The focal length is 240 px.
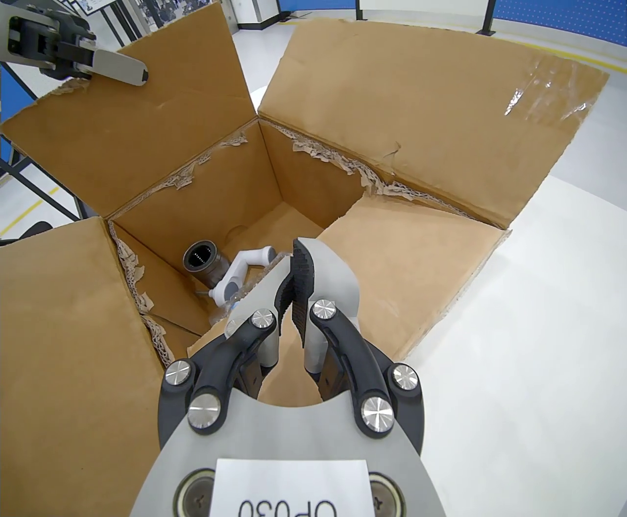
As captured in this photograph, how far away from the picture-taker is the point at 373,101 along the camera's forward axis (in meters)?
0.207

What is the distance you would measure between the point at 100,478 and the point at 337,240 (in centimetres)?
20.9

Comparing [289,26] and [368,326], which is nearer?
[368,326]

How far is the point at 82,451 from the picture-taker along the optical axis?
0.121 metres

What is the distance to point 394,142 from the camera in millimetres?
197

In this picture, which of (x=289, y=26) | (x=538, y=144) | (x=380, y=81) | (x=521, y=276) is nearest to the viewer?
(x=538, y=144)

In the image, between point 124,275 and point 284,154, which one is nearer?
point 124,275

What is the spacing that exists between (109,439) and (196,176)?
0.272 meters

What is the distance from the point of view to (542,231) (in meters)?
0.296

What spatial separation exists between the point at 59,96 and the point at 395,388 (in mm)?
311

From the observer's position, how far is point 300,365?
0.157 m

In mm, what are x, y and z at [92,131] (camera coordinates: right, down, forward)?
(-189, -117, 213)

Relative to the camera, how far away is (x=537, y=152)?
5.59 inches

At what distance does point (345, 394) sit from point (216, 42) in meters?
0.325

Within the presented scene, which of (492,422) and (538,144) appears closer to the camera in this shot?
(538,144)

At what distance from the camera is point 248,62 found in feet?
8.598

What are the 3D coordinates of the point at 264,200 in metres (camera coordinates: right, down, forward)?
(-0.054, -0.092, 0.400)

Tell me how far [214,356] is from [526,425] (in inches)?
12.52

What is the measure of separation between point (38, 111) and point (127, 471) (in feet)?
0.901

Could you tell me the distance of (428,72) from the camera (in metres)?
0.180

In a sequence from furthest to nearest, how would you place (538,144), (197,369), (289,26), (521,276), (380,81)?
(289,26) → (521,276) → (380,81) → (538,144) → (197,369)

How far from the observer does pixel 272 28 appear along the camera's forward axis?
3.180 metres

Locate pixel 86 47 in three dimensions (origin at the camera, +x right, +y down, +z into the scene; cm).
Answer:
(-16.3, -16.6, 16.9)
